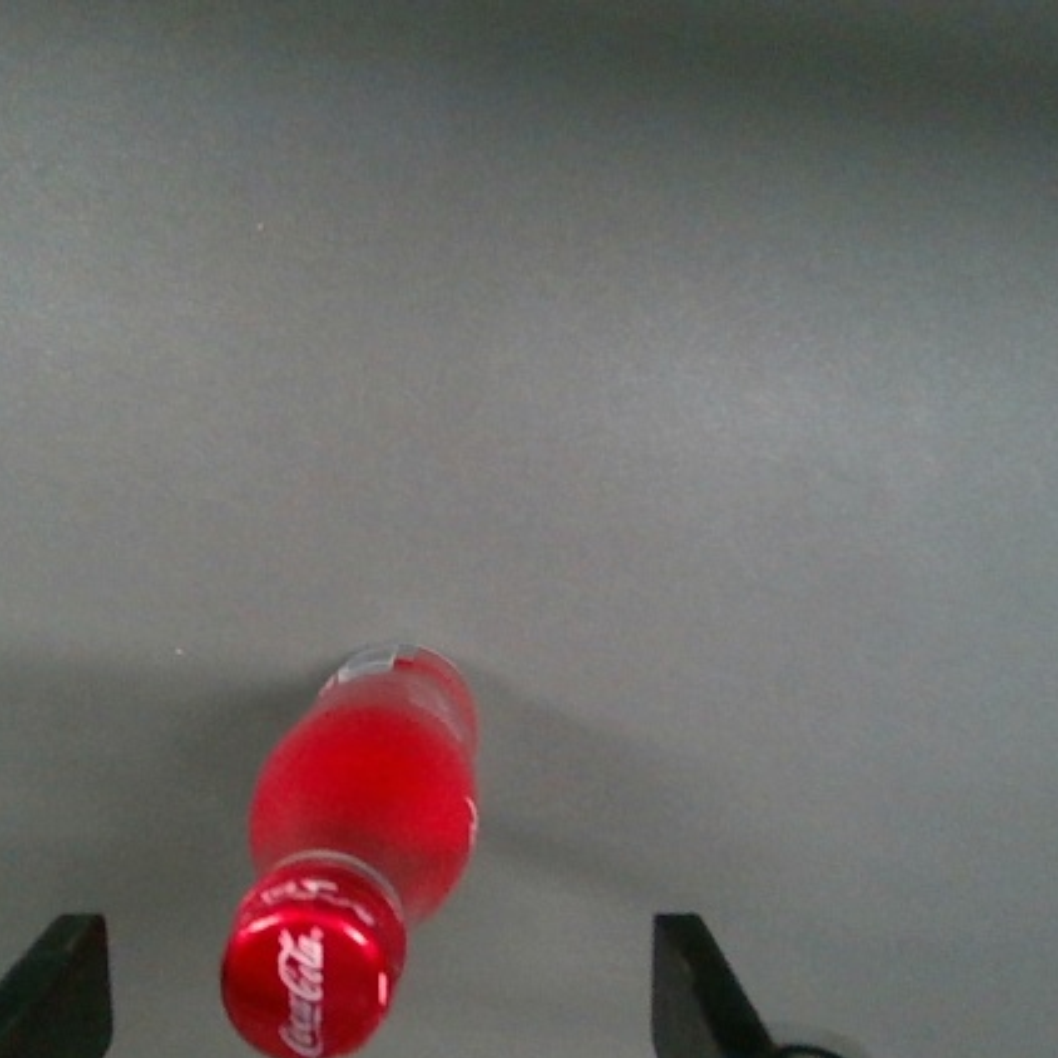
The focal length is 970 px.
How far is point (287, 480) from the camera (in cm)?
31.7
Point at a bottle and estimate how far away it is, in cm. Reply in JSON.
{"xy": [364, 788], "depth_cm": 18.6}
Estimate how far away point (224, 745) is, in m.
0.325
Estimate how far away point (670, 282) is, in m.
0.309
